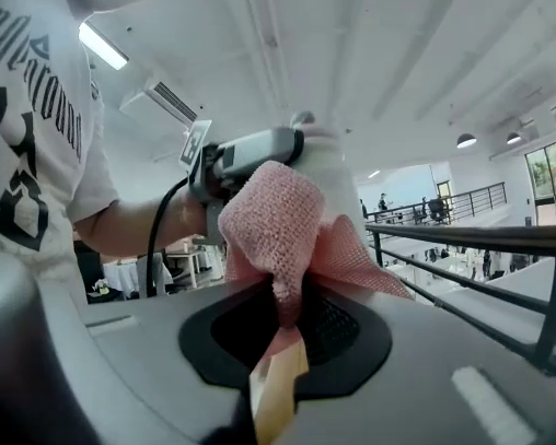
<question>Where along the depth axis is the spot at pixel column 292, row 43, counting from the camera, in m? Just the number.</question>
<answer>1.53</answer>
<question>Tell me how far into the scene the cloth located at column 274, row 218 sits, measured from the camera. In m, please. Just the number.</question>
<answer>0.10</answer>
<question>Would the spot at pixel column 367, row 96 be farther from the viewpoint than the spot at pixel column 367, row 127? Yes or no?</question>
<answer>No.</answer>
<question>Which has the larger depth value, the spot at pixel column 200, row 131 or the spot at pixel column 407, row 198?</question>
<answer>spot at pixel column 407, row 198</answer>
